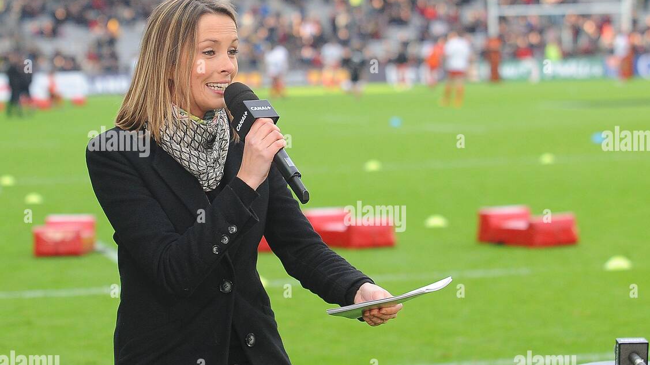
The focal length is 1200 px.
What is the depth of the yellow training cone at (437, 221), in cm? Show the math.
Opposite edges: (424, 221), (447, 221)
True size ≈ 24.7 cm
Size in pixels = 447 - 424 = 23 px
Depth = focal length * true size / size in pixels = 1200 * 24.7 / 23 = 1288.7 cm
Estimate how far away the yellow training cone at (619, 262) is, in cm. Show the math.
Opposite edges: (604, 264), (632, 264)
True size ≈ 23.7 cm
Size in pixels = 632 - 604 = 28 px
Depth = focal length * true size / size in pixels = 1200 * 23.7 / 28 = 1015.7 cm
